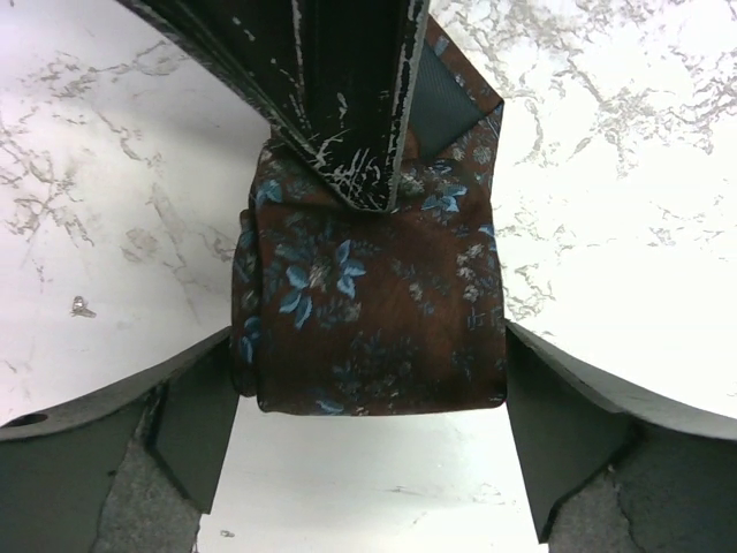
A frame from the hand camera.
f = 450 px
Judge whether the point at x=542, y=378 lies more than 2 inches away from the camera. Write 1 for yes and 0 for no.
1
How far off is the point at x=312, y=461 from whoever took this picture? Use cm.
17.4 centimetres
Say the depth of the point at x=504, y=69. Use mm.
158 millimetres
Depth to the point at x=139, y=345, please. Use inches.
6.6 inches
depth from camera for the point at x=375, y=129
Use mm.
103 millimetres
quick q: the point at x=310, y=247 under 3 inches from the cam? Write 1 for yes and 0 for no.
0
